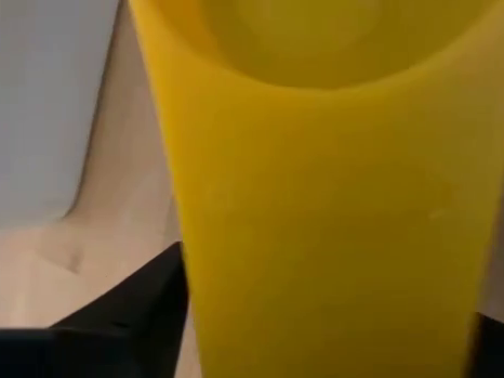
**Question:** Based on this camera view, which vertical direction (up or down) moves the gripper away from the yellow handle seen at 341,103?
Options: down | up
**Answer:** down

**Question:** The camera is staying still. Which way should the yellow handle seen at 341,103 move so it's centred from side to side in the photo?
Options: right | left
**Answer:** left

